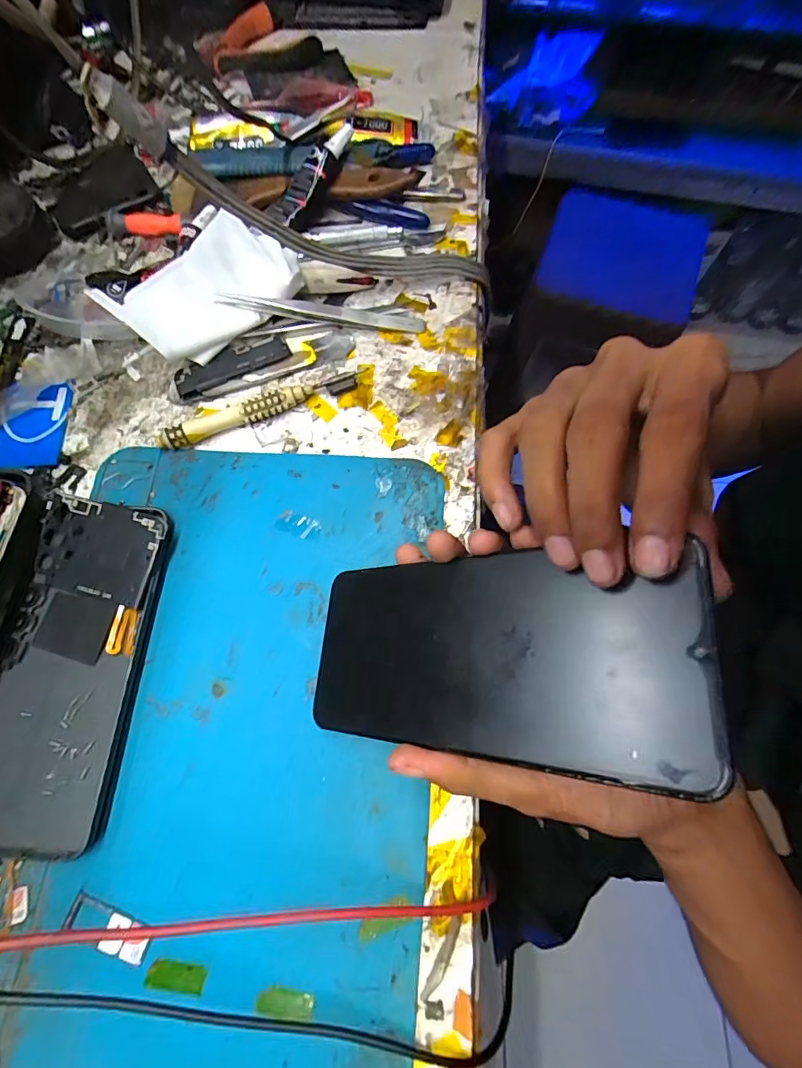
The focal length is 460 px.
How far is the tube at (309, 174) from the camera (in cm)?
30.7
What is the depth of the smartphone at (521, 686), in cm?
17.3
